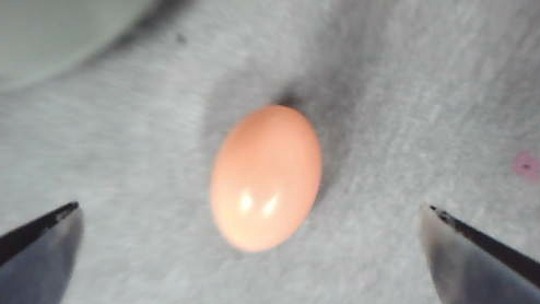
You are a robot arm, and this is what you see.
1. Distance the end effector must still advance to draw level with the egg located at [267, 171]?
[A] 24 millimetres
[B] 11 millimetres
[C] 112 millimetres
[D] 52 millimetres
D
